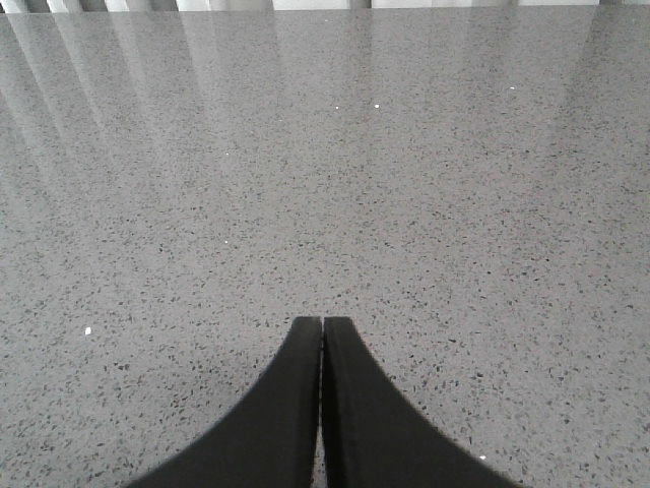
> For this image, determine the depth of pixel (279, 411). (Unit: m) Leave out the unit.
0.075
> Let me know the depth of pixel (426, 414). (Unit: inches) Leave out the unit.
9.8
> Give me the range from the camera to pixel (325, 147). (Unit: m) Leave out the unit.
0.431
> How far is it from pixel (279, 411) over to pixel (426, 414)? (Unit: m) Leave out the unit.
0.195
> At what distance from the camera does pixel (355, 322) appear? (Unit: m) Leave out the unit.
0.293
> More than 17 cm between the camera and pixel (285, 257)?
yes
